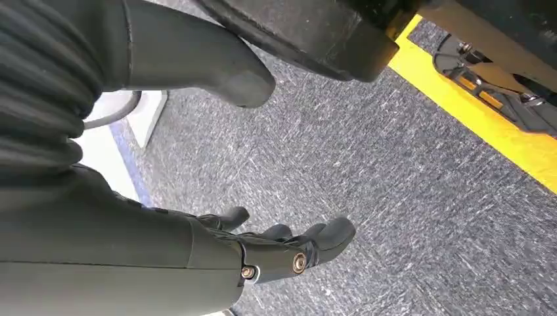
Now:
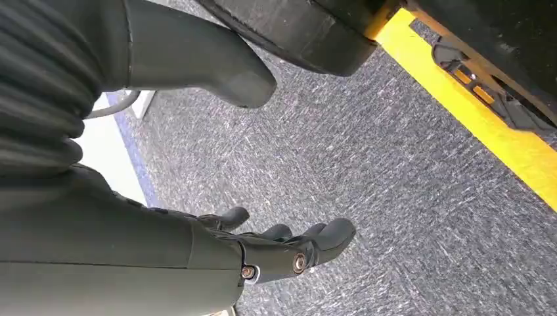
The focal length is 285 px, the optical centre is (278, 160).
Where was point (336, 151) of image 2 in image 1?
[344, 167]
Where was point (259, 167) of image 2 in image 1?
[266, 188]
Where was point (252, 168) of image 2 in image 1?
[259, 190]
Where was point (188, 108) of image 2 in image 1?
[191, 134]
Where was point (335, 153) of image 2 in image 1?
[342, 168]
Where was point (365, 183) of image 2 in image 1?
[376, 197]
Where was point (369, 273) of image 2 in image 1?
[389, 292]
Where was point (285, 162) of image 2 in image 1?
[292, 182]
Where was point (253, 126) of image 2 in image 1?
[257, 147]
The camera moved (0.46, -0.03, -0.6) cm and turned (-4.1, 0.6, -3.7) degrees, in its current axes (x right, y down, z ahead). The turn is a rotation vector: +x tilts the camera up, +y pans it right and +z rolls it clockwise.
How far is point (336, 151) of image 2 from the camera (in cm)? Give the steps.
In image 1: (344, 167)
Lens distortion: small
With the camera's turn undone = (344, 167) rotated by (4.1, -0.6, 3.7) degrees = (341, 151)
Parallax in x = 341 − 336 = 5 px, too small to triangulate
Estimated depth ≈ 39.9 cm
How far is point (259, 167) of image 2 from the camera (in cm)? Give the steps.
In image 1: (266, 188)
Lens distortion: small
With the camera's turn undone = (266, 188) rotated by (4.1, -0.6, 3.7) degrees = (262, 167)
Parallax in x = 262 − 259 = 3 px, too small to triangulate
Estimated depth ≈ 52.1 cm
